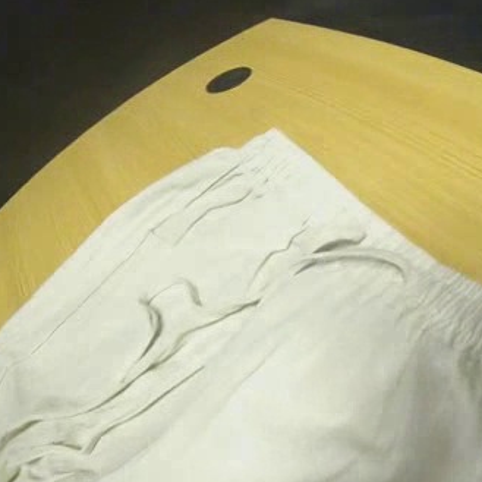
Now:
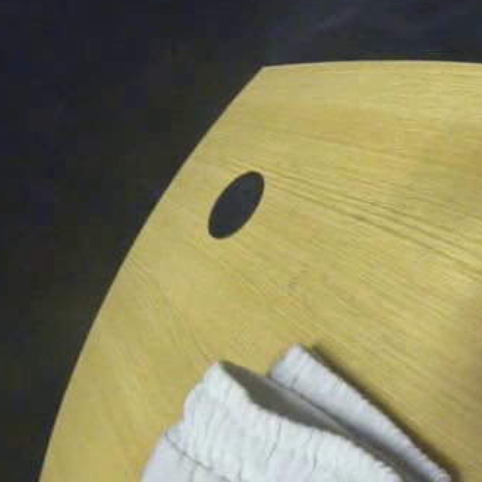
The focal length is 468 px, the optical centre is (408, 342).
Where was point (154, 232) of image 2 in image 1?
[159, 87]
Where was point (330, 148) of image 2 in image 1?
[299, 64]
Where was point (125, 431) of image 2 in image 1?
[96, 185]
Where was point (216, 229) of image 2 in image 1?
[211, 88]
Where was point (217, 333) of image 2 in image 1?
[196, 132]
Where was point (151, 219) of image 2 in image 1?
[158, 82]
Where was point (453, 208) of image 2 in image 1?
[352, 95]
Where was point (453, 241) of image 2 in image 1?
[346, 106]
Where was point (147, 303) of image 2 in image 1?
[143, 122]
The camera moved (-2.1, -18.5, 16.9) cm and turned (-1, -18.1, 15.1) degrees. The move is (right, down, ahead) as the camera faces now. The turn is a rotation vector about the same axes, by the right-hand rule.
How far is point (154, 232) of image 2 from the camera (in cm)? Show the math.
Same point in image 1: (159, 87)
Lens distortion: too large to triangulate
Estimated depth ~ 35.8 cm
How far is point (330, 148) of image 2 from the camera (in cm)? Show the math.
Same point in image 1: (299, 64)
Lens distortion: too large to triangulate
Estimated depth ~ 26.8 cm
